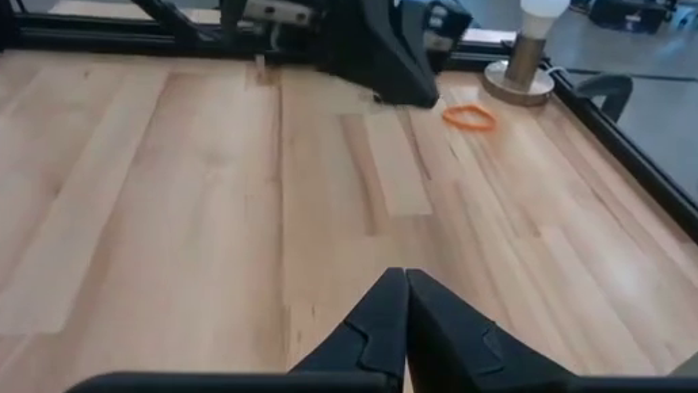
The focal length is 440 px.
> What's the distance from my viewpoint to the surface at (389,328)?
7.1 cm.
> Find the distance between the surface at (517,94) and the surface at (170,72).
Looks like 44.8 cm.
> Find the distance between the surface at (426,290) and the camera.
Approximately 8.8 cm.
